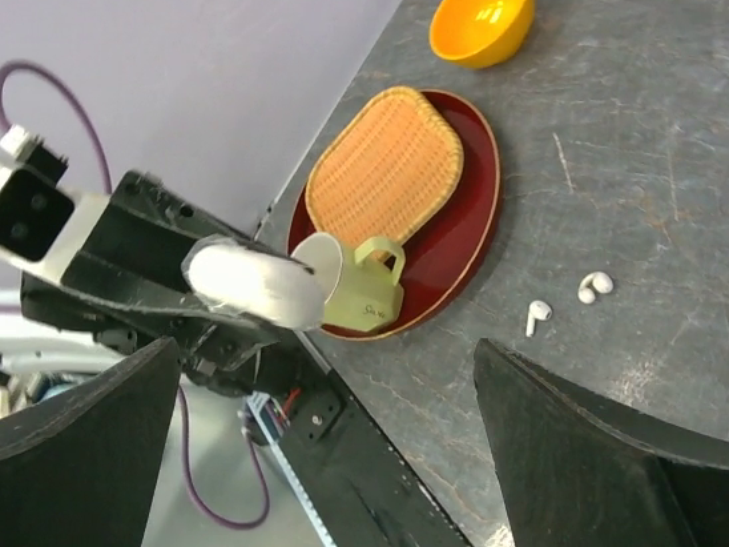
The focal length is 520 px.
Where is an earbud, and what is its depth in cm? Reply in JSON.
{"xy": [596, 281], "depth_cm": 41.1}
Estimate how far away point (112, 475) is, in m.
0.104
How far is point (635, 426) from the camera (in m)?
0.084
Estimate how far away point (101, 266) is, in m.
0.263
